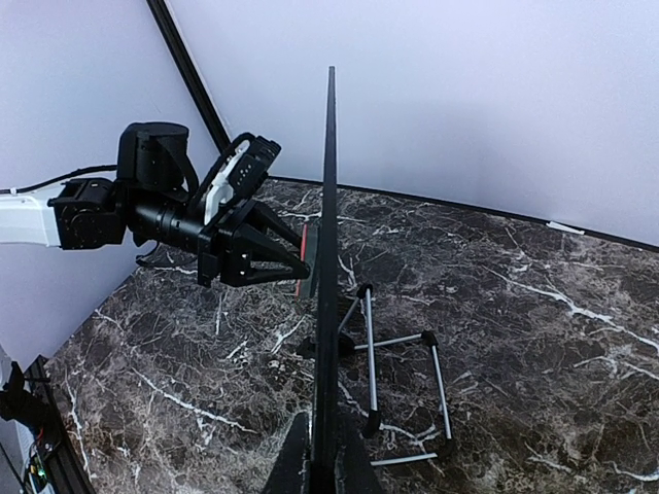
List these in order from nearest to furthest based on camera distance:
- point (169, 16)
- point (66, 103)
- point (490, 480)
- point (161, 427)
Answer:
point (490, 480), point (161, 427), point (66, 103), point (169, 16)

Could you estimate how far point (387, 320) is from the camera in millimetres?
448

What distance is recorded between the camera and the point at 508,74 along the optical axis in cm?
39.2

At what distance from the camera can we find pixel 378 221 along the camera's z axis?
1.976ft

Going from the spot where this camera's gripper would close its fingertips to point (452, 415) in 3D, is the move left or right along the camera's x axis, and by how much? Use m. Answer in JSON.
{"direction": "right", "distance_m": 0.140}

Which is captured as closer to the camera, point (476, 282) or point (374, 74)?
point (476, 282)

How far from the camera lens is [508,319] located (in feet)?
1.27

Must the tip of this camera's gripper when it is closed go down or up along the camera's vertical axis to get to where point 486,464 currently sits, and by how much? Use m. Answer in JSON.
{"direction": "down", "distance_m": 0.161}

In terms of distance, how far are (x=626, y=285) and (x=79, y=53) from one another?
1082 mm

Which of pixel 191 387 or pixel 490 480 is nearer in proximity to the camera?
pixel 490 480

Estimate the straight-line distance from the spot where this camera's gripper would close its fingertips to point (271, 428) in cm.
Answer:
33.6

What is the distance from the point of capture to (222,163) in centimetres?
30.5

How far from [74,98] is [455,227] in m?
0.81

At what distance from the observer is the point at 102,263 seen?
0.74 m

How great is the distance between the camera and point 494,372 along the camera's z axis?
1.132 feet

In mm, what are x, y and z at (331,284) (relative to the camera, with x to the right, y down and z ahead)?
(3, 11, 111)

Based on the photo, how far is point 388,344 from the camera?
41.9 centimetres

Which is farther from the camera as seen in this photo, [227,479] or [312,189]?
[312,189]

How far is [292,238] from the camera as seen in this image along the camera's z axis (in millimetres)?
361

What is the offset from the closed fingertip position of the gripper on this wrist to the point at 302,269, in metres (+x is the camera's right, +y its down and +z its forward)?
(-0.018, -0.032, 0.243)

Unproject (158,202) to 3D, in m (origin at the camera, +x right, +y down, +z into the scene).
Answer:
(-0.168, -0.048, 0.337)

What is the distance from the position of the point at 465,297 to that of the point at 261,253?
10.77 inches

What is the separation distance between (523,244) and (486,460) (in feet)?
1.02

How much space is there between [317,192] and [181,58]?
0.50 m

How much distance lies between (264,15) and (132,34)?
1.190 ft

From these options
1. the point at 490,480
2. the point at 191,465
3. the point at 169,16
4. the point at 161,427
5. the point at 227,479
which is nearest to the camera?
the point at 490,480

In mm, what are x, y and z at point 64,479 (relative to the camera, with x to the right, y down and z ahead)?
(-407, 367, 372)
